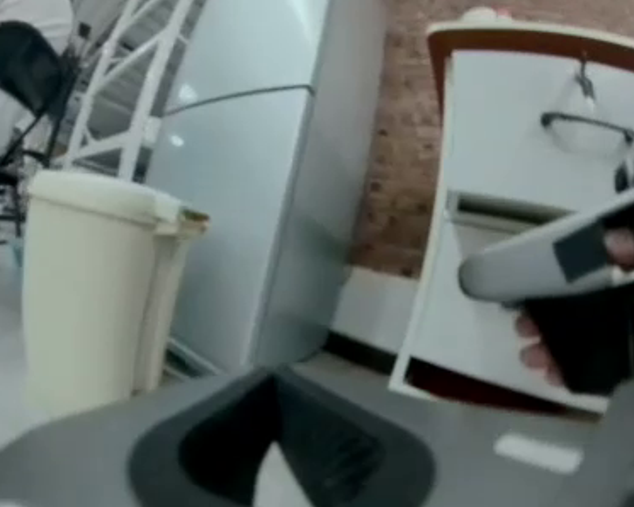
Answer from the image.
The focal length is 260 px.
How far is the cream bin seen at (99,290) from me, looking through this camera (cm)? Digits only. 25.5
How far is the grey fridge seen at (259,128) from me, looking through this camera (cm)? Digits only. 47.0
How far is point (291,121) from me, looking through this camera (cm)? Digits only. 44.3
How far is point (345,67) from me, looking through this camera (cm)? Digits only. 58.7
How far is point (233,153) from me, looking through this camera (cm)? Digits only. 49.2
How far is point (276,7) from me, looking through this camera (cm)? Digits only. 48.1
